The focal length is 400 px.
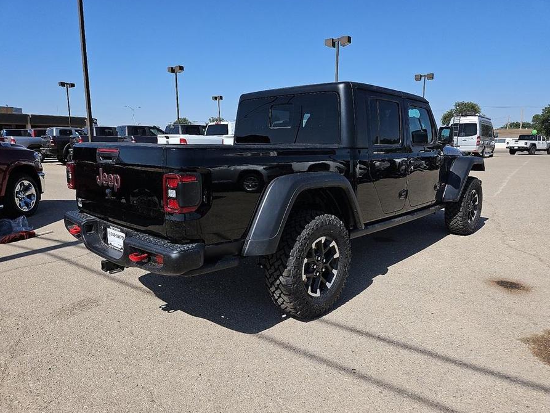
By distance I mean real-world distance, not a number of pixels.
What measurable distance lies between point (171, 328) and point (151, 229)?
883 mm

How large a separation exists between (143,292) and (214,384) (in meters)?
1.69

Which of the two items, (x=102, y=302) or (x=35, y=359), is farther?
(x=102, y=302)

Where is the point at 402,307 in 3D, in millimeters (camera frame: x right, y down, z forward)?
(1135, 902, 3542)

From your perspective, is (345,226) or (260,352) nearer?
(260,352)

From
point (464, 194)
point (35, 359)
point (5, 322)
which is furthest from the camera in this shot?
point (464, 194)

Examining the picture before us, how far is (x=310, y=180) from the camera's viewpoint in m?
3.13

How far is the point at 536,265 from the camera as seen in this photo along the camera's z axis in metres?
4.71

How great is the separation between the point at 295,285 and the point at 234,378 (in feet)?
2.74

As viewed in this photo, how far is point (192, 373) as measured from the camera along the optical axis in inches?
101

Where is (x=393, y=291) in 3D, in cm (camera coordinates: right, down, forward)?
(117, 84, 391)

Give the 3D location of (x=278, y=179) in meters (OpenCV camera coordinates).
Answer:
(0.03, -0.21, 3.02)

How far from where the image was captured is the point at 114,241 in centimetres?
310

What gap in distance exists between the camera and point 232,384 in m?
2.46

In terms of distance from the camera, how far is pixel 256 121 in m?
4.61

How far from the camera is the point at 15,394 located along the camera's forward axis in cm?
234

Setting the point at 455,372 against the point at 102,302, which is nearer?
the point at 455,372

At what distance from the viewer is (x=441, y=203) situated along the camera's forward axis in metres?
5.65

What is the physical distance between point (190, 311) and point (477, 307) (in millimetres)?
2543

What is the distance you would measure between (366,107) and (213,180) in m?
2.01

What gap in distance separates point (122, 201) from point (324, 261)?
1.71 meters

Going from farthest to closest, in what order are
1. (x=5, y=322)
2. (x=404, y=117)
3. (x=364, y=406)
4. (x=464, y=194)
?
(x=464, y=194), (x=404, y=117), (x=5, y=322), (x=364, y=406)

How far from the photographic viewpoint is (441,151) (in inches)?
213
